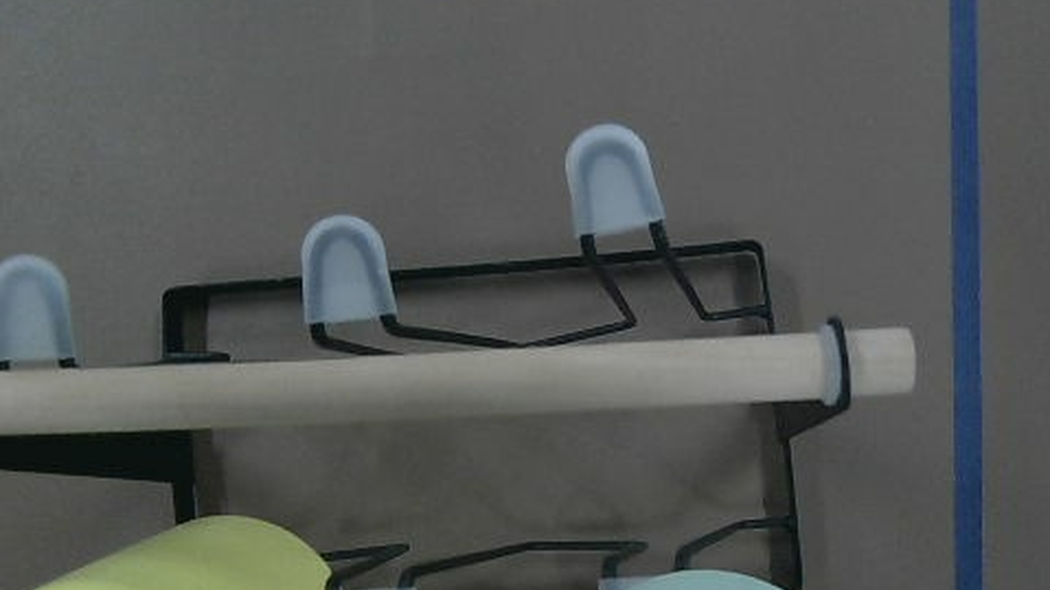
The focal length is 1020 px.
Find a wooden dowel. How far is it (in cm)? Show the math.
Location: (759, 369)
Endpoints: (377, 358), (380, 419)
Size in the image = √((380 − 377)² + (419 − 358)²) = 61 px
Real size ≈ 1.3 cm
Distance = focal length × real size / size in the image = 1020 × 1.3 / 61 = 21.7 cm
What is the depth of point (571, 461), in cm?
38.5
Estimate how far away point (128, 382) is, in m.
0.21
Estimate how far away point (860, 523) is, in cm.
37.9
